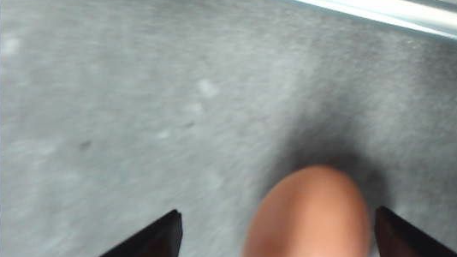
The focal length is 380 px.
<question>the 3d offset from hand to the egg @ <307, 248> in hand frame
In mm, please. Digits only. Positive means right and up and forward.</question>
<answer>(8, -8, -3)</answer>
